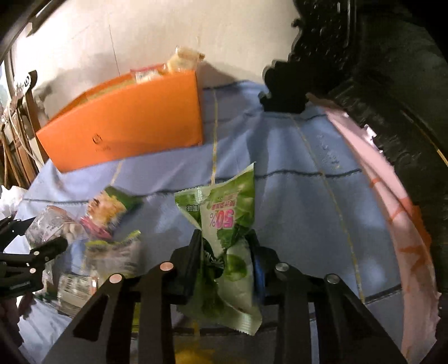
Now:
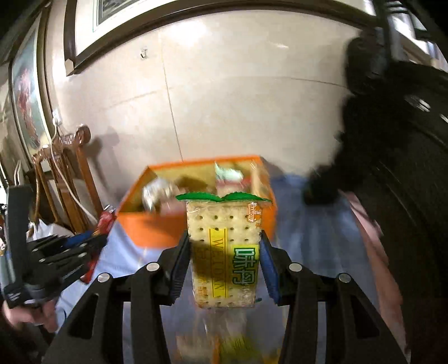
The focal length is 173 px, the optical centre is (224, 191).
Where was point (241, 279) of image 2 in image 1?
moved
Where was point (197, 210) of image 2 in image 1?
moved
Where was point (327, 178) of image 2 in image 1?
[289, 73]
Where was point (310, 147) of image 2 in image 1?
[266, 49]
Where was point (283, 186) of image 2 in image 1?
[234, 93]
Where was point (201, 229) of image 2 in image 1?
moved
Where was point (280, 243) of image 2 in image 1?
[222, 144]
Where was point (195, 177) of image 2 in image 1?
hidden
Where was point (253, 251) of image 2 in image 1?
moved
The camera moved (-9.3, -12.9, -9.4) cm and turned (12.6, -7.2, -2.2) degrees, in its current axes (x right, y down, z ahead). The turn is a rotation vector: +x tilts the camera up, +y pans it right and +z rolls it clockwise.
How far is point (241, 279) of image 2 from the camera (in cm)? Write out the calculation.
Match in image 1: it moved, so can't triangulate
Depth ≈ 10.1 cm
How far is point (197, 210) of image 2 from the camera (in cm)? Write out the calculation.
Match in image 1: it moved, so can't triangulate
Depth ≈ 10.3 cm
